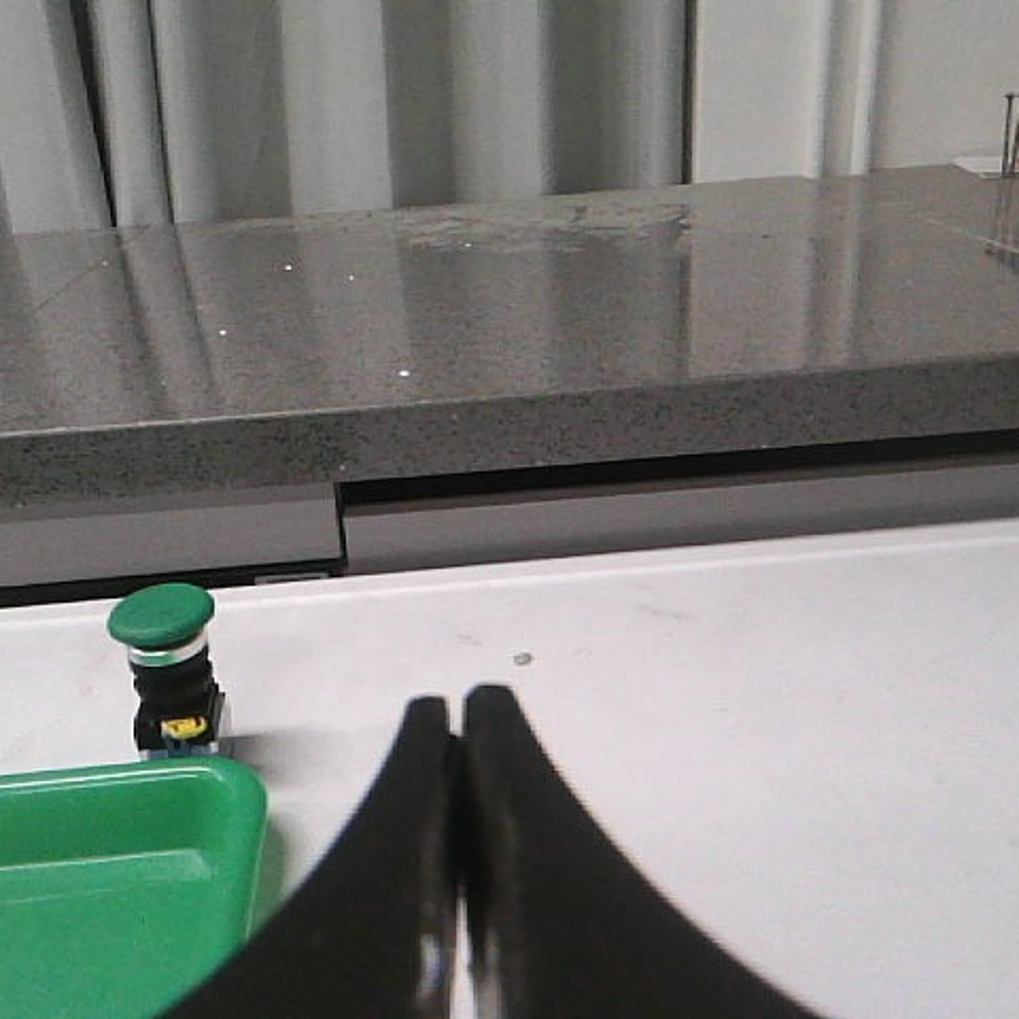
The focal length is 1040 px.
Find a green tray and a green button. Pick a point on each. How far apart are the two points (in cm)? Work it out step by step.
Green tray: pixel (13, 852), depth: about 37.8 cm
Green button: pixel (164, 669), depth: about 38.3 cm
Offset across the image: about 8.3 cm
Depth offset = 38.3 - 37.8 = 0.5 cm
Distance = sqrt(offset across the image^2 + depth offset^2) = sqrt(8.3^2 + 0.5^2) = 8.3 cm
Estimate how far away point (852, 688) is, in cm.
44.6
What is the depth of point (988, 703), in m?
0.431
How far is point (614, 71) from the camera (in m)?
1.117
